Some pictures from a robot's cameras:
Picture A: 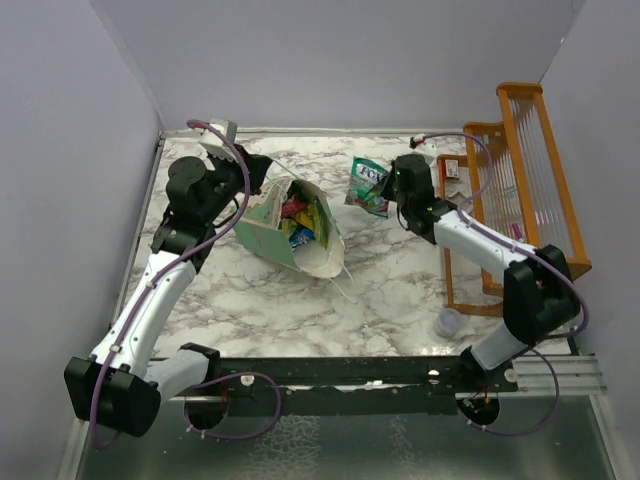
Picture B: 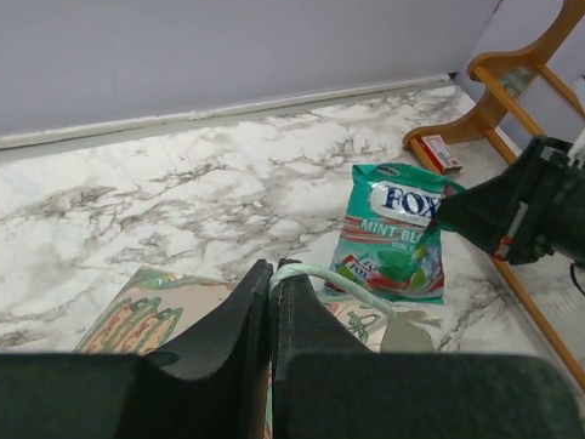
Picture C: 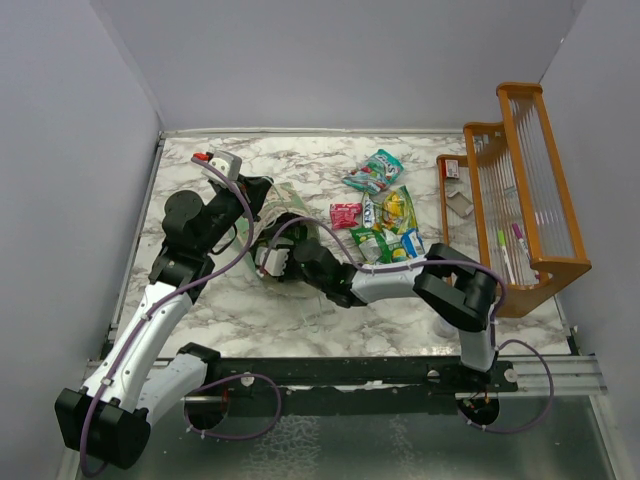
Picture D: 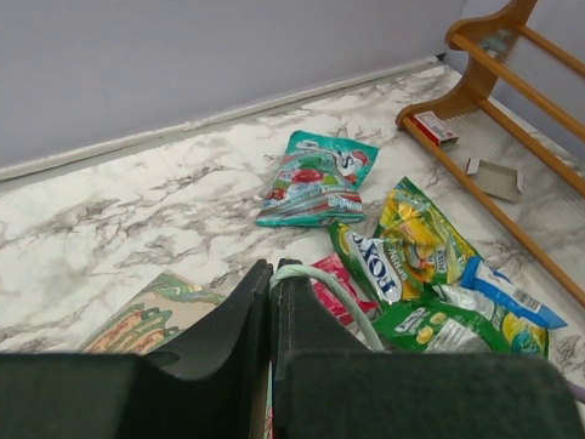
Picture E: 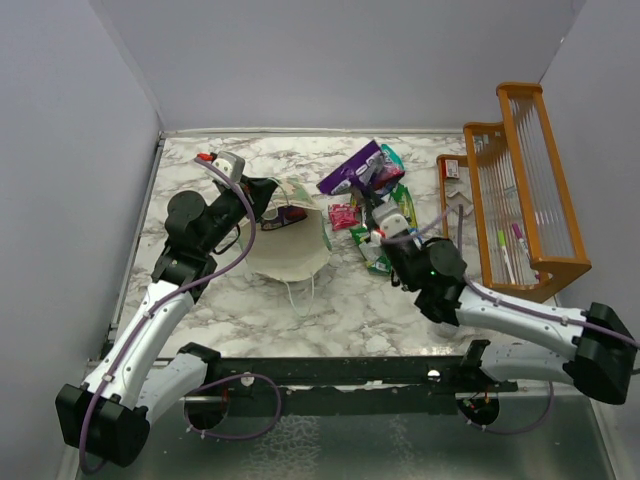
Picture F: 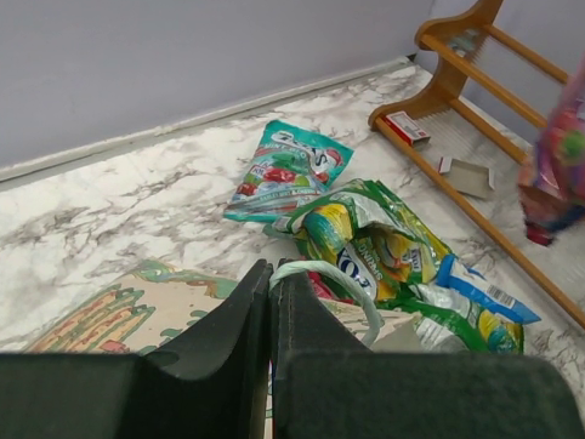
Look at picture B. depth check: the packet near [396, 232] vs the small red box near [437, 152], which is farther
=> the small red box
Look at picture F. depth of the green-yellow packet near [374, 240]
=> 529 mm
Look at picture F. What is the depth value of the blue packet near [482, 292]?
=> 524 mm
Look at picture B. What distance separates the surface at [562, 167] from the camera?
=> 328 mm
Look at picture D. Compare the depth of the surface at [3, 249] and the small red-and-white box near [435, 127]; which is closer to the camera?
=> the surface at [3, 249]
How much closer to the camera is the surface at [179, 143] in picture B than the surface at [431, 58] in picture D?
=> 295 mm
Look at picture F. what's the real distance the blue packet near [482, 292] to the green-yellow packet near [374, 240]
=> 133 mm
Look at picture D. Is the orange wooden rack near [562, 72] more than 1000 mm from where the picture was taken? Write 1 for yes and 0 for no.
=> 0
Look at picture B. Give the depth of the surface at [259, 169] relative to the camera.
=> 638 mm
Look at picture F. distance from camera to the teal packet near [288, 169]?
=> 583 mm
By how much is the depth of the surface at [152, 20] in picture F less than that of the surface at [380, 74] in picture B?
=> 248 mm
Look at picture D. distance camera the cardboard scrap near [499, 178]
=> 677 mm
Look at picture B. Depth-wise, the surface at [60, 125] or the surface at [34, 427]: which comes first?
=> the surface at [34, 427]
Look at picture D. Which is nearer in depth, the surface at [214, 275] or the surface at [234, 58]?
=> the surface at [214, 275]
